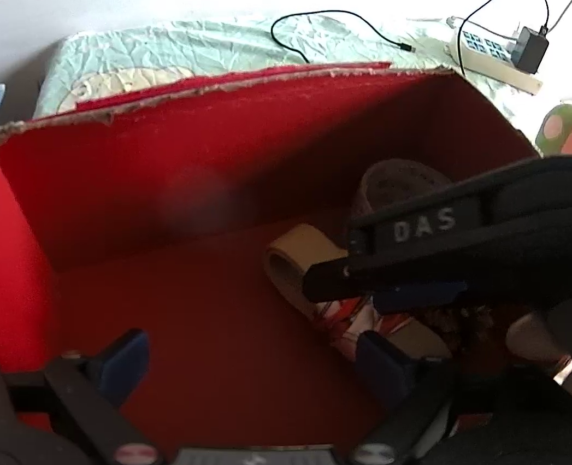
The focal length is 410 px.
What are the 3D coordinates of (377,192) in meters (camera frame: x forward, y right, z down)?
(0.291, 0.067, -0.029)

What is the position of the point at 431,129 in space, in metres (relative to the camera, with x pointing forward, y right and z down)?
(0.280, 0.108, -0.075)

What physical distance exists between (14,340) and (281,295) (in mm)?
166

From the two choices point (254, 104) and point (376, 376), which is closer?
point (376, 376)

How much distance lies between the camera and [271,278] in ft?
0.832

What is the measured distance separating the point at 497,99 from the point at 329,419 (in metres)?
0.488

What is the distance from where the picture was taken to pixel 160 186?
226 millimetres

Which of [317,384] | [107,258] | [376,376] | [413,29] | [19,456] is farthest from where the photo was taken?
[413,29]

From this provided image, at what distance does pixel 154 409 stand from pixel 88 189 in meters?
0.128

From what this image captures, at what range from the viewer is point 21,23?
0.417 metres

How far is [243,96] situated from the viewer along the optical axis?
20.3 centimetres

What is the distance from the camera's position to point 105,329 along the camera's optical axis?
230mm

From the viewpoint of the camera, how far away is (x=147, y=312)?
24.1 centimetres

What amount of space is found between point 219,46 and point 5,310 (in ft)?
1.407

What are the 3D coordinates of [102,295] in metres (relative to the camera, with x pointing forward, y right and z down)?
(0.243, -0.118, 0.041)

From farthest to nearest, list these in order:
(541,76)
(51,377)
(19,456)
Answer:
(541,76) → (51,377) → (19,456)

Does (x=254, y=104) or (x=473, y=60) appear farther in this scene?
(x=473, y=60)

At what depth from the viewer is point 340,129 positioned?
252mm

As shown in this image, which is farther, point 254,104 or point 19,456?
point 254,104

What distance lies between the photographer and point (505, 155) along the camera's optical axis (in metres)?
0.226

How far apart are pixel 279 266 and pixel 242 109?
9.6 centimetres

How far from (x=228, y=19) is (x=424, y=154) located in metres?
0.381

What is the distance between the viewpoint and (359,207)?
9.98 inches
